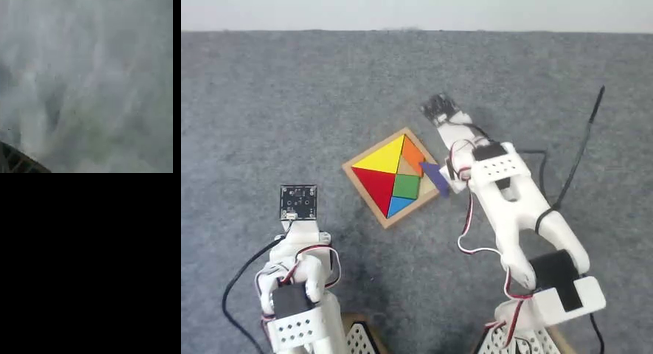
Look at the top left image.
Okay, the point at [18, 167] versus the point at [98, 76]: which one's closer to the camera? the point at [18, 167]
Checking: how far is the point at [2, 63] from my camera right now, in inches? roughly 6.1 inches
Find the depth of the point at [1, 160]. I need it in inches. roughly 4.5 inches
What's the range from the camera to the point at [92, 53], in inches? roughly 6.5 inches
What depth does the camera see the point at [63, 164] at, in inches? roughly 6.5 inches
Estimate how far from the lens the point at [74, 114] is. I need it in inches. roughly 6.5 inches
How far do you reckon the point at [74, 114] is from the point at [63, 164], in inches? roughly 0.8 inches
